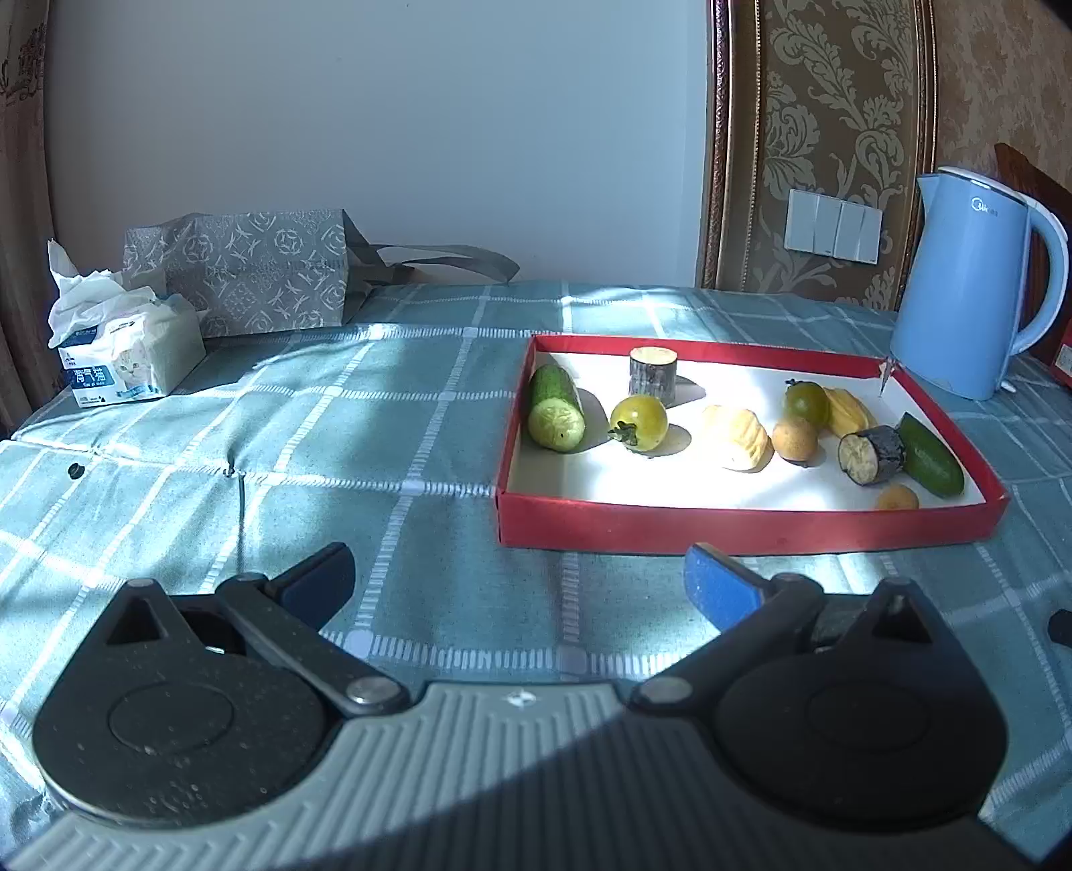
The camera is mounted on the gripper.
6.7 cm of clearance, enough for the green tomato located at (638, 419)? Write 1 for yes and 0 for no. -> 1
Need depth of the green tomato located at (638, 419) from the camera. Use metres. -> 0.28
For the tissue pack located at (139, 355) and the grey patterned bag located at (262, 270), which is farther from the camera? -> grey patterned bag
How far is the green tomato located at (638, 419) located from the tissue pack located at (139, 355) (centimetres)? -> 41
